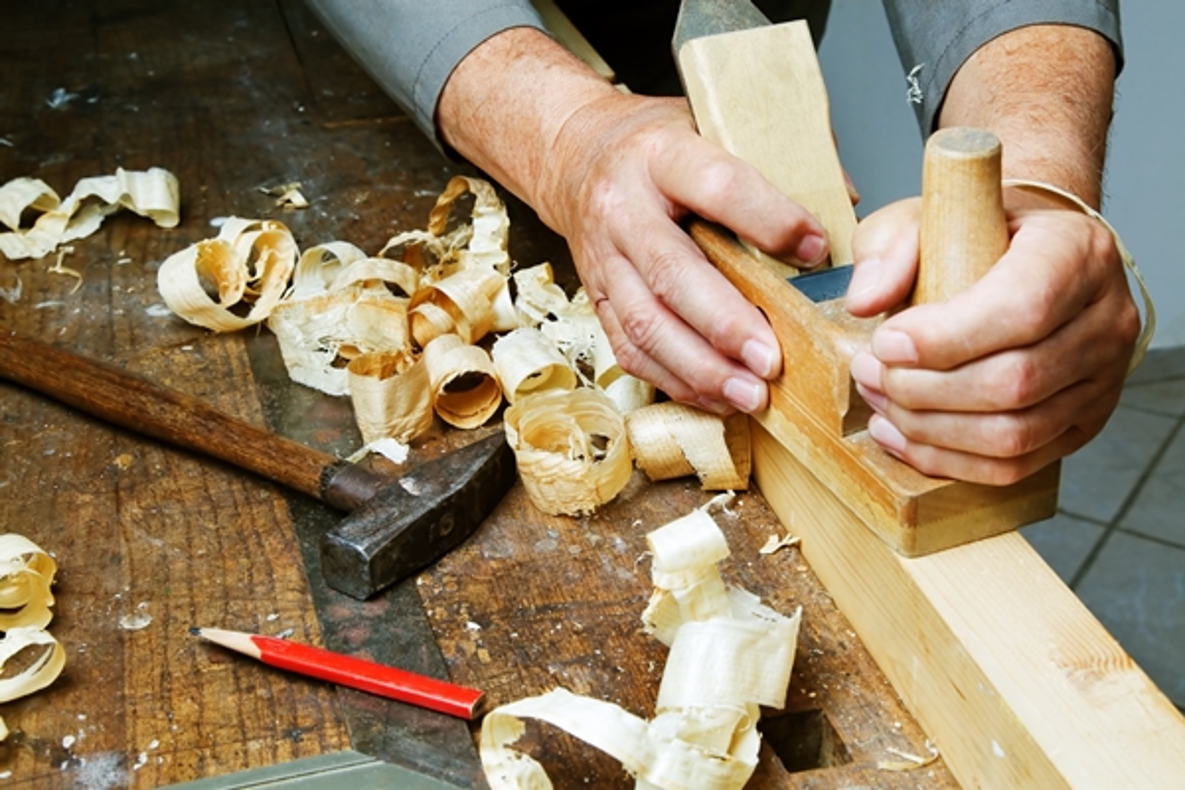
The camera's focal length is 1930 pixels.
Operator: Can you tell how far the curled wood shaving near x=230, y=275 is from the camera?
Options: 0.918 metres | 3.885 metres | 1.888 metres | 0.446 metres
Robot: 0.918 metres
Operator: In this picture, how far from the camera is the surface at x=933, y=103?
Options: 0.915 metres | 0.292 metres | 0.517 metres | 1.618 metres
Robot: 0.915 metres
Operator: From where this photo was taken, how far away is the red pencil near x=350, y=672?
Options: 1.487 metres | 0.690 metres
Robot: 0.690 metres
